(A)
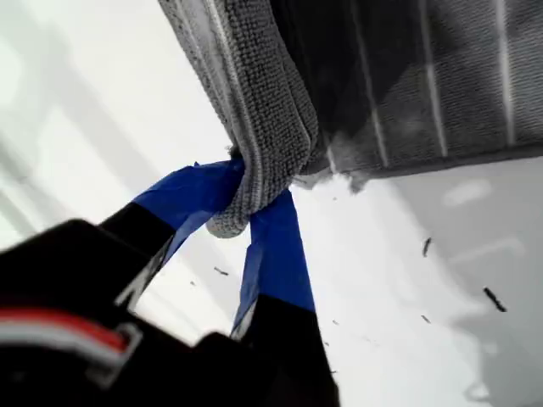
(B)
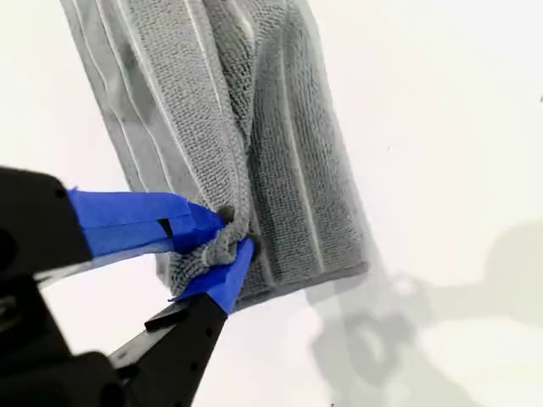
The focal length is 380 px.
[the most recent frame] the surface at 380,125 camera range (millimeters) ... 173
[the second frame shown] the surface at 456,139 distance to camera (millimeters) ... 166
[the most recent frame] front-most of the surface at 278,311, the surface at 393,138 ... surface at 393,138
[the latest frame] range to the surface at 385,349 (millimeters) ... 199
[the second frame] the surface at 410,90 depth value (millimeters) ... 166
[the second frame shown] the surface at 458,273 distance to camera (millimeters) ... 178
